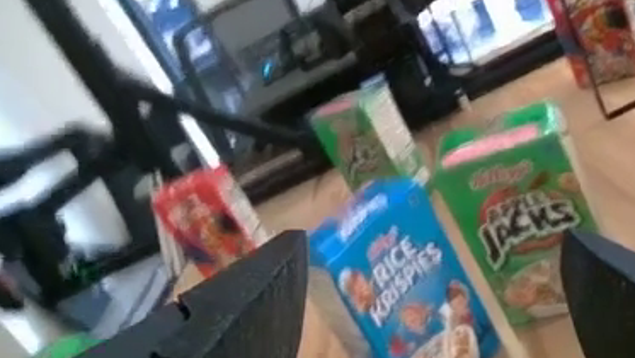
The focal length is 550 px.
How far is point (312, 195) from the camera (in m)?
0.727
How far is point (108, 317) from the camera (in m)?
0.690
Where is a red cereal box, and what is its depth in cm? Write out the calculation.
Position in the image: (201, 205)
Edges: (174, 238), (244, 195)
Apparent size = sqrt((244 - 174)^2 + (238 - 195)^2) = 82 px
Physical size: about 8.3 cm
Distance from the camera = focal length * physical size / apparent size = 550 * 8.3 / 82 = 55.7 cm
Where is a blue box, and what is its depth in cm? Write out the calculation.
Position in the image: (395, 297)
Edges: (344, 345), (463, 265)
Apparent size = sqrt((463 - 344)^2 + (345 - 265)^2) = 143 px
Physical size: about 8.0 cm
Distance from the camera = focal length * physical size / apparent size = 550 * 8.0 / 143 = 30.8 cm
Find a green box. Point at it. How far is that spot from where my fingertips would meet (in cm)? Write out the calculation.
Where the fingertips would meet: at (440, 250), depth: about 10.9 cm
Green box: at (508, 186), depth: about 29.9 cm
Forward = object depth - fingertip depth = 29.9 - 10.9 = 19.0 cm
Right of the fingertips: about 5.5 cm
Down from the fingertips: about -0.2 cm
Distance = sqrt(forward^2 + right^2 + down^2) = sqrt(19.0^2 + 5.5^2 + (-0.2)^2) = 19.8 cm
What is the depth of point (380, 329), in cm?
28.3
